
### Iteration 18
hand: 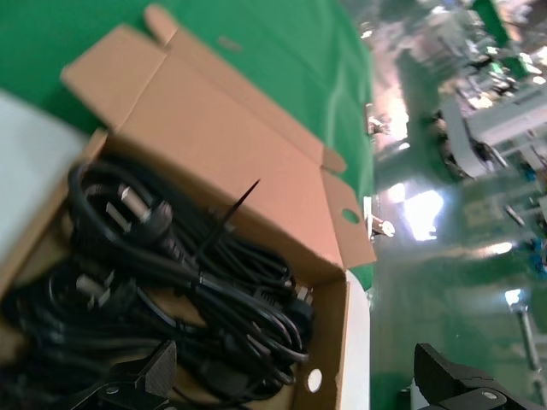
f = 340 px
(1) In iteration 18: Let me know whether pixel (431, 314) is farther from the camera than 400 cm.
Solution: No
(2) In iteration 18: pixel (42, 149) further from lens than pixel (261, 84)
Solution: No

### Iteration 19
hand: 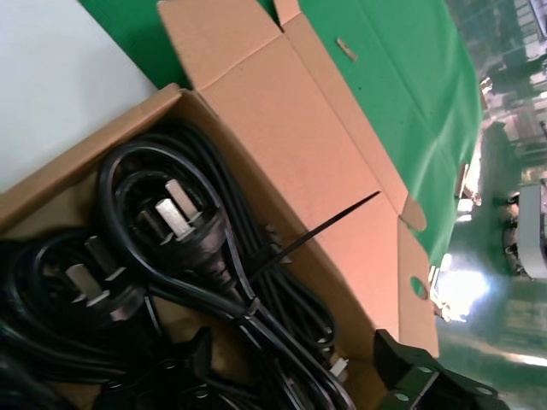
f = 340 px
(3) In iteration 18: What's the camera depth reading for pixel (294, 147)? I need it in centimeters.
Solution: Roughly 42.3 cm from the viewpoint.
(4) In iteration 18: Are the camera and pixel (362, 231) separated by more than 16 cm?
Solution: Yes
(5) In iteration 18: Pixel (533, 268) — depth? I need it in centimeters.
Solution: Around 370.8 cm.
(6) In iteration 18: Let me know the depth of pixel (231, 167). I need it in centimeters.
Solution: About 29.3 cm.
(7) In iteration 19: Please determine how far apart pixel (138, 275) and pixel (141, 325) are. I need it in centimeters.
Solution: Around 2.9 cm.
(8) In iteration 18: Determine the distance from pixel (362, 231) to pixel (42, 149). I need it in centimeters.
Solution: About 32.1 cm apart.
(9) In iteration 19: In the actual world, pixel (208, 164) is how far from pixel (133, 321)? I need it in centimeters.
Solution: About 8.8 cm apart.
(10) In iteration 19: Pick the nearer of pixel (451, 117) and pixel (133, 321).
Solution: Pixel (133, 321), it seems.
